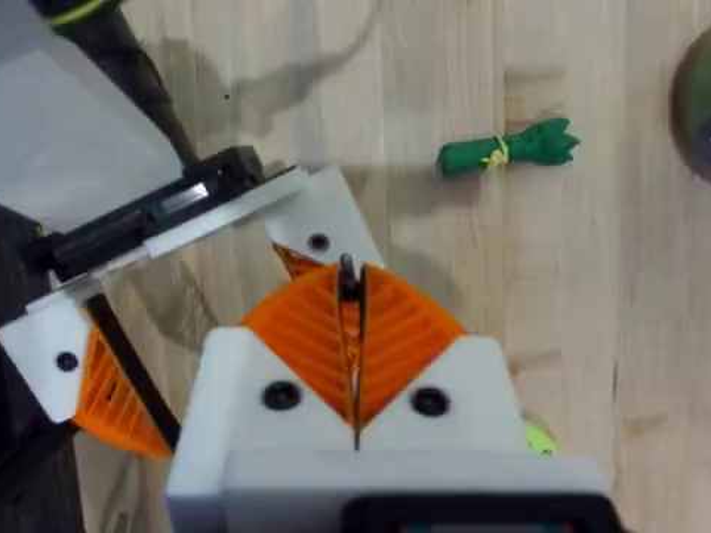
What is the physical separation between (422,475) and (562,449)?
41.4cm

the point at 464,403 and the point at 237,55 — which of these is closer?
the point at 464,403

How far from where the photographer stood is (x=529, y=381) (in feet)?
1.477

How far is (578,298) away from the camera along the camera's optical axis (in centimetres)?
44.0

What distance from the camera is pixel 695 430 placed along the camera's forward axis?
1.524 ft

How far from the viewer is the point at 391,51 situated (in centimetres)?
40.2

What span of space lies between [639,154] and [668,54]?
77 mm

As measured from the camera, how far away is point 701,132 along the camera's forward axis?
1.265 ft

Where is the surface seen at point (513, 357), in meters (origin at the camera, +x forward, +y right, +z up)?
(0.446, 0.128, -0.074)

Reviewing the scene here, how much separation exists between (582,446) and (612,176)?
8.85 inches

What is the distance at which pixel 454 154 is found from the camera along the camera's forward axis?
39.5 centimetres

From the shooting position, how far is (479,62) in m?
0.406

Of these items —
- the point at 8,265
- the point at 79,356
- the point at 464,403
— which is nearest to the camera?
the point at 464,403

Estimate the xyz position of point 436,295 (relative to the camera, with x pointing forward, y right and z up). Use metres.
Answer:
(0.435, 0.064, -0.023)

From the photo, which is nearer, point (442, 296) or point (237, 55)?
point (237, 55)

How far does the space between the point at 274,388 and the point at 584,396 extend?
393 millimetres

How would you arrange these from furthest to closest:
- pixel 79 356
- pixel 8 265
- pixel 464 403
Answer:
pixel 8 265, pixel 79 356, pixel 464 403

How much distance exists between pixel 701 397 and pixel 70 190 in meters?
0.493

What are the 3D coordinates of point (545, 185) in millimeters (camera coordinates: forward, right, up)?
(424, 148, 63)

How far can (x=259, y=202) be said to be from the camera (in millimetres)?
222

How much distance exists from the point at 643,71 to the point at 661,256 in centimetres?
14.5

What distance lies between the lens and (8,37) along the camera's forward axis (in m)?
0.133

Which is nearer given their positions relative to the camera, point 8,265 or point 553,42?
point 553,42
